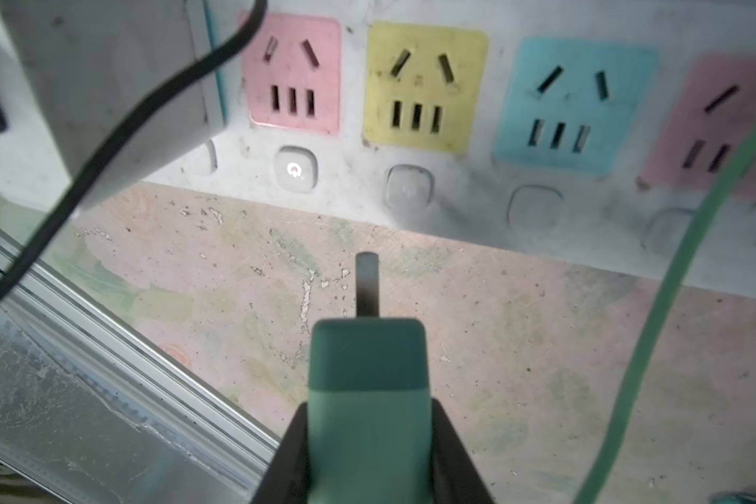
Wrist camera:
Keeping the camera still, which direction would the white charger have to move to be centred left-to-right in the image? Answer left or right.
Right

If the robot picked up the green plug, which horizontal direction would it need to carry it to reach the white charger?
Left

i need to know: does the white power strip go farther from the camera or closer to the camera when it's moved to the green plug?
Closer

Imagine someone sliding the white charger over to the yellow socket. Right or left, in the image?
Right

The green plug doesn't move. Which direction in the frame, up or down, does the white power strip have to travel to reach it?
Down

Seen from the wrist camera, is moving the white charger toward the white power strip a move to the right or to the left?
Right

